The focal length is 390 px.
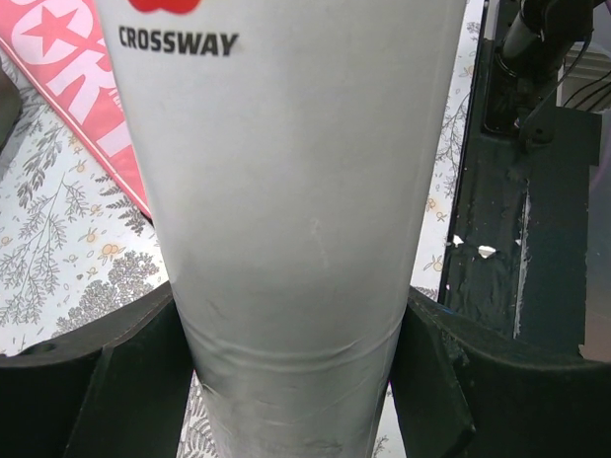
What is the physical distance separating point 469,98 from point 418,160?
0.412m

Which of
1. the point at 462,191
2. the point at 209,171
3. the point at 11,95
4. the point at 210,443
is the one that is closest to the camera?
the point at 209,171

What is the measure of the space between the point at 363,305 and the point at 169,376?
0.205 feet

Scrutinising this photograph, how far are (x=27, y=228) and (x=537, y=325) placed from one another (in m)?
0.510

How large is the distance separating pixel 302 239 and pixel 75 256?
1.302ft

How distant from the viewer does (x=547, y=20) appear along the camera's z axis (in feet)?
1.104

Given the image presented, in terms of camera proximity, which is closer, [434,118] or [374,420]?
[434,118]

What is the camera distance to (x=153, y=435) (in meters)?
0.096

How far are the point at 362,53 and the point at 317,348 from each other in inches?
2.33

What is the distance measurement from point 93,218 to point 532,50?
48.0 cm

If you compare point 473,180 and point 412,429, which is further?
point 473,180

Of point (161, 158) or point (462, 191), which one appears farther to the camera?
point (462, 191)

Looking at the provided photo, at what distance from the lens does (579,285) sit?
0.348 metres

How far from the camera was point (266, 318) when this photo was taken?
0.256 ft

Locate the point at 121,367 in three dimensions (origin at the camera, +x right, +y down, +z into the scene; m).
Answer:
(-0.038, 0.029, 0.078)

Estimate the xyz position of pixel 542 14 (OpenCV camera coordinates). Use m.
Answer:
(0.204, -0.185, 0.336)

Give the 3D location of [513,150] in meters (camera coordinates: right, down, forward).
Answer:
(0.214, -0.081, 0.402)

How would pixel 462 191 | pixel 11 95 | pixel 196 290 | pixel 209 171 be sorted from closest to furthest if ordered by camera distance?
pixel 209 171 < pixel 196 290 < pixel 462 191 < pixel 11 95

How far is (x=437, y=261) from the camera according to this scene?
0.363 metres

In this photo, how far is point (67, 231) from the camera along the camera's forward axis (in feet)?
1.303

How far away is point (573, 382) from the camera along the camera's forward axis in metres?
0.048

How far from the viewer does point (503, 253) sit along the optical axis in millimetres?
365

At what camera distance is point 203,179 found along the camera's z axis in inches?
2.46
